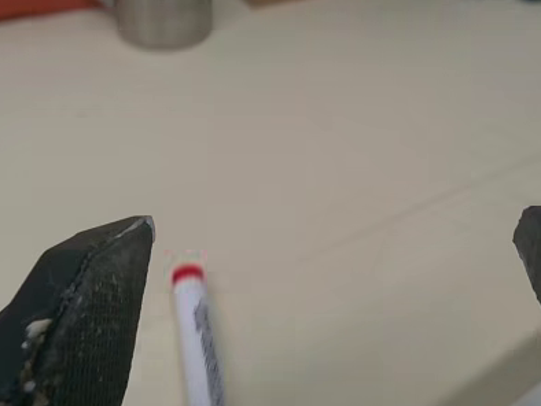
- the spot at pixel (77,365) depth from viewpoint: 6.9 cm
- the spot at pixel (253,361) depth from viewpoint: 21.9 cm
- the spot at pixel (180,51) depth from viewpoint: 38.8 cm
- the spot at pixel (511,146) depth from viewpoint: 32.8 cm
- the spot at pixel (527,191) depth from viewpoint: 29.9 cm
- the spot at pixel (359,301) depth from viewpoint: 24.1 cm
